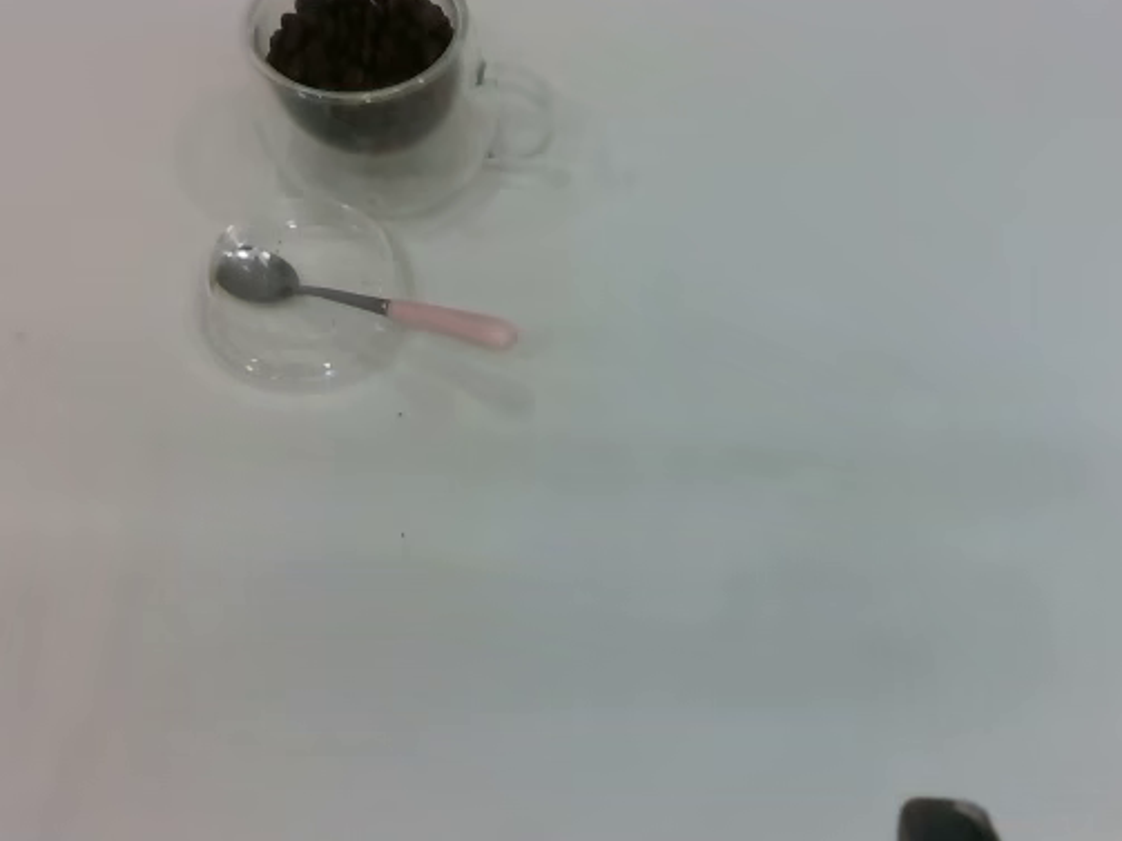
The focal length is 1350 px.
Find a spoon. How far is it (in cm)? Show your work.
Location: (250, 275)
Edges: (215, 264), (504, 348)
Span in pixels = sqrt((504 - 215)^2 + (348 - 264)^2) = 301 px
Real span ≈ 12.5 cm
Depth = focal length * real span / span in pixels = 1350 * 12.5 / 301 = 56.1 cm
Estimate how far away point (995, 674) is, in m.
0.492
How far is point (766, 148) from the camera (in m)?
0.607
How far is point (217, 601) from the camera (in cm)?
49.2
